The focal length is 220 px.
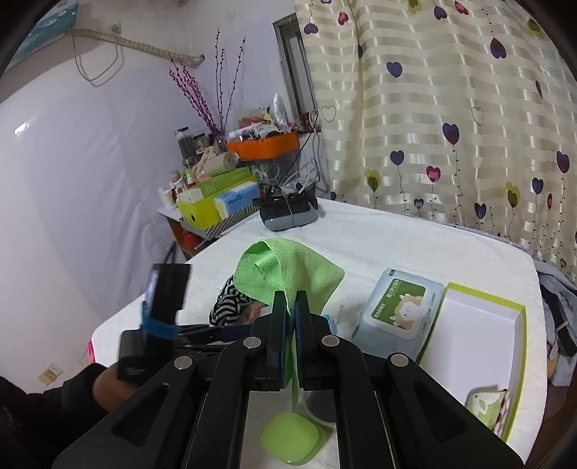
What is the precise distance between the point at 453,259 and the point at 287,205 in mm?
397

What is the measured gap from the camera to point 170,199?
41.16 inches

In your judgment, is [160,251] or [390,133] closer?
[390,133]

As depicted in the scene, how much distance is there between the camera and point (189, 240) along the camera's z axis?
116.4 cm

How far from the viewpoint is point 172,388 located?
5.0 centimetres

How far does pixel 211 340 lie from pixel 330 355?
0.681ft

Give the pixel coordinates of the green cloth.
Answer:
(289, 269)

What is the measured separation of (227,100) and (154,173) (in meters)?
0.550

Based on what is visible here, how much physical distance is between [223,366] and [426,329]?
0.717 feet

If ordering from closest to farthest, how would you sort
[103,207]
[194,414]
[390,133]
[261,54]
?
[194,414], [390,133], [261,54], [103,207]

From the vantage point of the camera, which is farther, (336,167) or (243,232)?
(336,167)

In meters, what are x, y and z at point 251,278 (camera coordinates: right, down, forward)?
(-0.026, 0.027, 0.164)

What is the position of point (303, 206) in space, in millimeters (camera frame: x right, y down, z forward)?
(42, -89, 550)

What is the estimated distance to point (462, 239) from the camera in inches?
14.58

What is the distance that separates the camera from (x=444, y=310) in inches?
10.11

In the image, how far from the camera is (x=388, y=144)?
55.9 centimetres

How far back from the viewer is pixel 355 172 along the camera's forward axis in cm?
65.4

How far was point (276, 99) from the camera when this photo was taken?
31.19 inches
